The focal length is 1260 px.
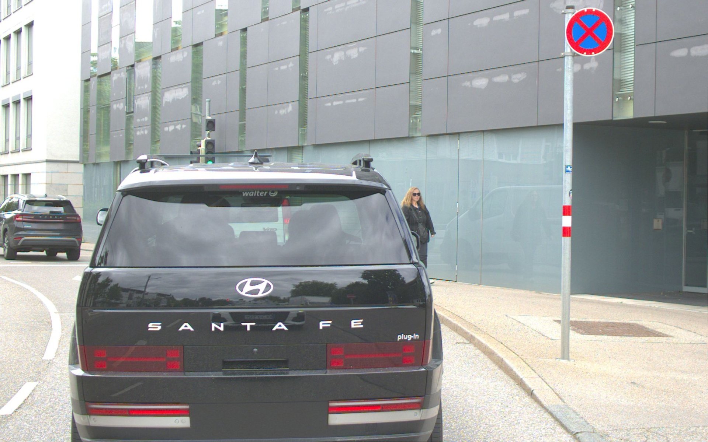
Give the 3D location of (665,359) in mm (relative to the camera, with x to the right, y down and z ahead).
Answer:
(2864, 1300, 11531)

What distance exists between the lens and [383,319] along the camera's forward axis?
565 cm

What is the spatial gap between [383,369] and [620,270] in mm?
15768

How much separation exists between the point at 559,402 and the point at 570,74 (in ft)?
39.2

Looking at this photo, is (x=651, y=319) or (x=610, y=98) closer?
(x=651, y=319)

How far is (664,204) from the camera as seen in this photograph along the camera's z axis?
21.3 meters

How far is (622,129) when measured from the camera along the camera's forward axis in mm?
20842

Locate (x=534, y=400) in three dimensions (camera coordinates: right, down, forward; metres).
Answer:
(1.39, 1.39, 9.57)

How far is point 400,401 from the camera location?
5.72m

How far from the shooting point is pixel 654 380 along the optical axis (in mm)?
10199

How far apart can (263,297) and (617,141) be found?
16.0 metres

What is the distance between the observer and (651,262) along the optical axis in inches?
833

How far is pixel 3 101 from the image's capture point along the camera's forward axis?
221ft

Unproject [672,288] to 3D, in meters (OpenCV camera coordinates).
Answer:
(5.43, 1.21, 21.37)

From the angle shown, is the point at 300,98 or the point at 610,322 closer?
the point at 610,322

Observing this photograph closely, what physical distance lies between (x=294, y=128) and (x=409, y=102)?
6058mm

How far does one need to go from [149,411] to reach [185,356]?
0.31 metres

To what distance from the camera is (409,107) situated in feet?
83.3

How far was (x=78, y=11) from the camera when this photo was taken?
55.2 m

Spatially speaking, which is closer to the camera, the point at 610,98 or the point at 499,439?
the point at 499,439

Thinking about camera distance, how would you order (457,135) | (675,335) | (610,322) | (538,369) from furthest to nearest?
(457,135) → (610,322) → (675,335) → (538,369)

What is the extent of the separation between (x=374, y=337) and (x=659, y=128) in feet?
53.2

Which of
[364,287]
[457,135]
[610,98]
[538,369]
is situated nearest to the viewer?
[364,287]
